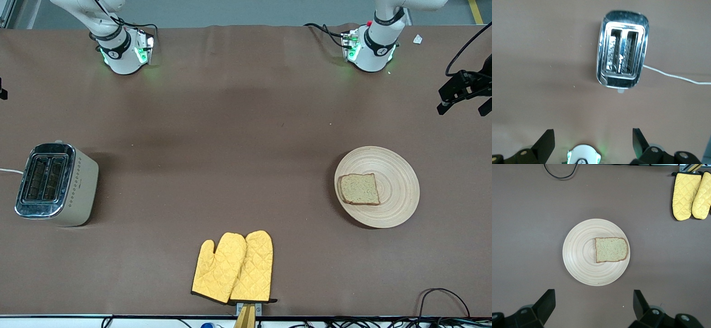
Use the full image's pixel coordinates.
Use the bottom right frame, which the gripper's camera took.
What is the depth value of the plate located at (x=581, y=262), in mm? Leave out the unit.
609

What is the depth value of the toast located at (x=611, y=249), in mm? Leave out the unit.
590

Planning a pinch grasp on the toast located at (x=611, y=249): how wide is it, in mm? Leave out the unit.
141

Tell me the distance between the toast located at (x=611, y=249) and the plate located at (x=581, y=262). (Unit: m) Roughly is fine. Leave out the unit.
0.15

